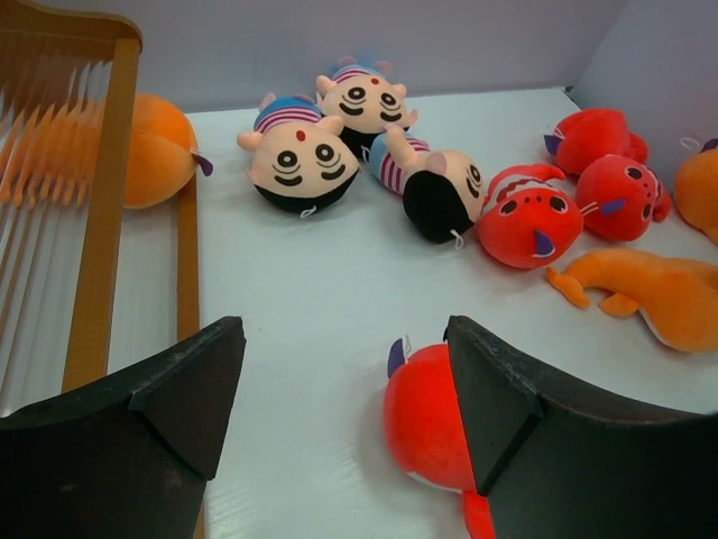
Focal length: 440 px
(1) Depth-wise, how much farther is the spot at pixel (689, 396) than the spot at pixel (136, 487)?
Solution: 42.8cm
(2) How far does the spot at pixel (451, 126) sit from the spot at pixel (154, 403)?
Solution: 72.0cm
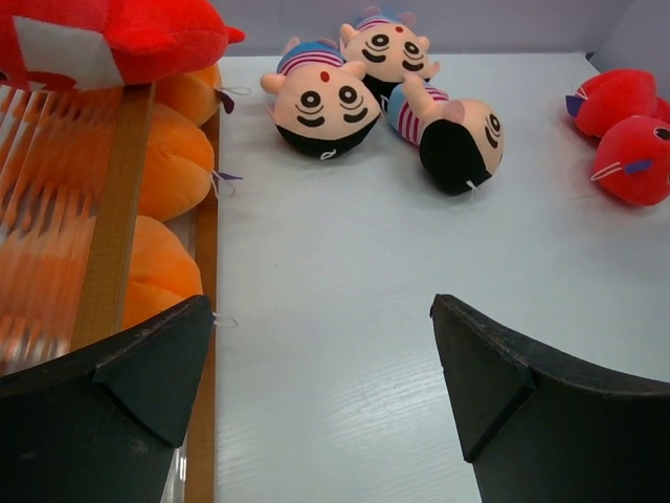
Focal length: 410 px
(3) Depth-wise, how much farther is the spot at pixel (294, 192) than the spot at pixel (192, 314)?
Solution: 35.2cm
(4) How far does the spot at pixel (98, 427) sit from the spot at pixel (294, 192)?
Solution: 41.7cm
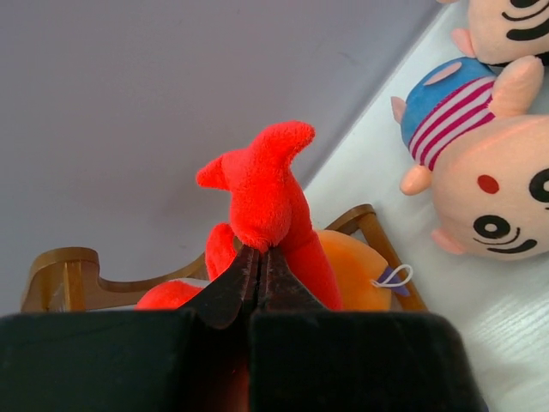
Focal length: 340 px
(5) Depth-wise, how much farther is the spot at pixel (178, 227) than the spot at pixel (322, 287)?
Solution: 26.6cm
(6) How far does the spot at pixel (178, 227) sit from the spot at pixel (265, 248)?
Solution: 30.5cm
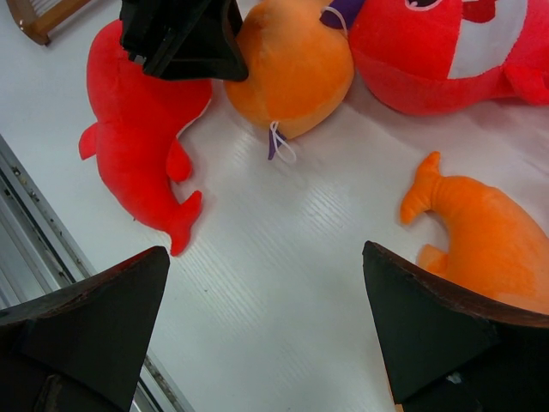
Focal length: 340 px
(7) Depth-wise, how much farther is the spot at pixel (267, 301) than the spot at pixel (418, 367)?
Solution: 21.5cm
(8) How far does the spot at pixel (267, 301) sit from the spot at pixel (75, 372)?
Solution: 23.4cm
